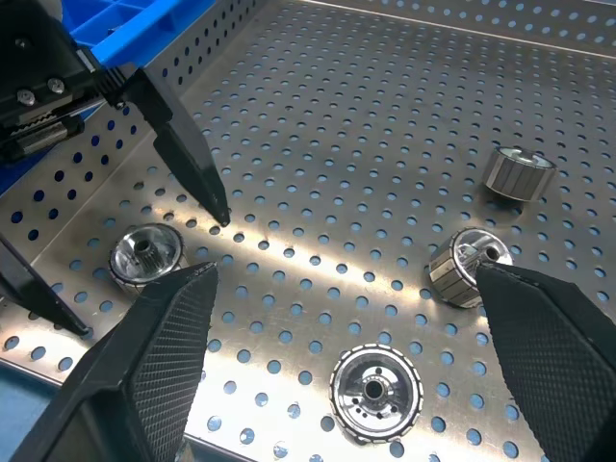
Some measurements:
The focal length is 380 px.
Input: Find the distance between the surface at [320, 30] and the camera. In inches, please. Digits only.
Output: 14.9
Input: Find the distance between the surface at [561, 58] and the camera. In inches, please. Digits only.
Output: 14.5
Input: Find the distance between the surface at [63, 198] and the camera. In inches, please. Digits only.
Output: 8.6
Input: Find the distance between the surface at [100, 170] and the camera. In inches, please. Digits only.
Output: 9.4
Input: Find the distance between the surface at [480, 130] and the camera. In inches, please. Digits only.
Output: 11.7
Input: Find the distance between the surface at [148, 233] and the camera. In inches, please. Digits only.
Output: 7.7
